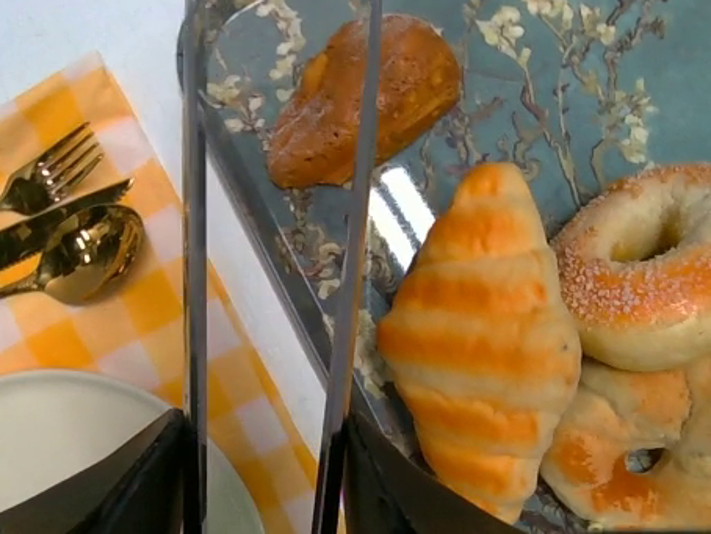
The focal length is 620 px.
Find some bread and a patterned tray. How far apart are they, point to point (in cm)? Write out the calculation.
Bread: pixel (476, 334), depth ≈ 22.1 cm
Patterned tray: pixel (602, 75), depth ≈ 28.4 cm
Offset across the image ≈ 14.6 cm
Depth offset = 28.4 − 22.1 = 6.3 cm
Straight-line distance = √(offset across the image² + depth offset²) = √(14.6² + 6.3²) = 15.9 cm
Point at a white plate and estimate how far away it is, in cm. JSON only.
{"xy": [21, 431], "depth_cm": 29.9}
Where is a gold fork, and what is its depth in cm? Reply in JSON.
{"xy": [43, 182], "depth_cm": 30.1}
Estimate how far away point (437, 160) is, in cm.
29.0
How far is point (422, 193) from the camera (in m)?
0.29
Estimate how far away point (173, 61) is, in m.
0.30
